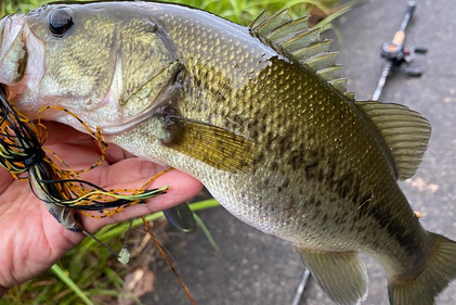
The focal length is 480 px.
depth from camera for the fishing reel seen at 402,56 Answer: 98.8 centimetres
